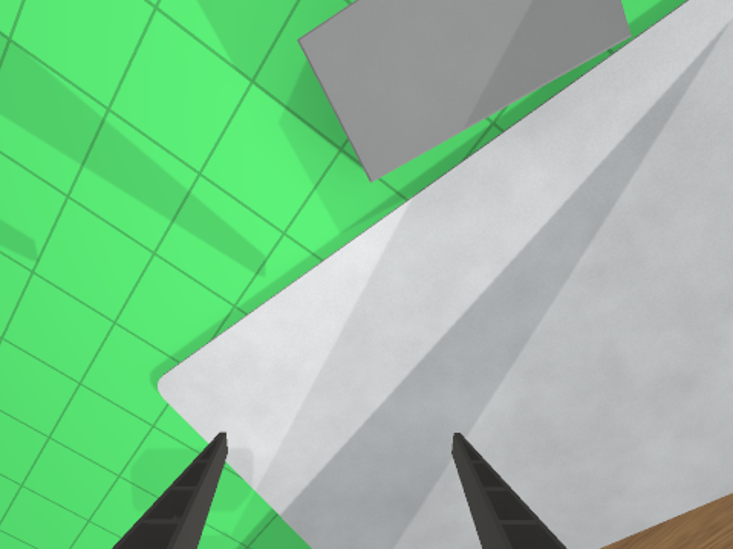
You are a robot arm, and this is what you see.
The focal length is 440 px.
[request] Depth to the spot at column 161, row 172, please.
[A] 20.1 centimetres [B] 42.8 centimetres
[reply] [A] 20.1 centimetres
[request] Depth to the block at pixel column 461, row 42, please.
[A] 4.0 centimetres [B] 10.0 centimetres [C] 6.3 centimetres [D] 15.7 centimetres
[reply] [D] 15.7 centimetres
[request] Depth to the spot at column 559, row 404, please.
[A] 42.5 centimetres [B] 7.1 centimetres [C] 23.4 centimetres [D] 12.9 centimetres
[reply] [C] 23.4 centimetres
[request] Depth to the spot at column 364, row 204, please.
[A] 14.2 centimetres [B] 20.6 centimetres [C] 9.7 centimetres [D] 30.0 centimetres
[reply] [B] 20.6 centimetres
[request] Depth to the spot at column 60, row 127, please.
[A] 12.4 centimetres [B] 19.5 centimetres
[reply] [B] 19.5 centimetres
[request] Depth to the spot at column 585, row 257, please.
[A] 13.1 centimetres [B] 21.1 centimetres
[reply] [B] 21.1 centimetres
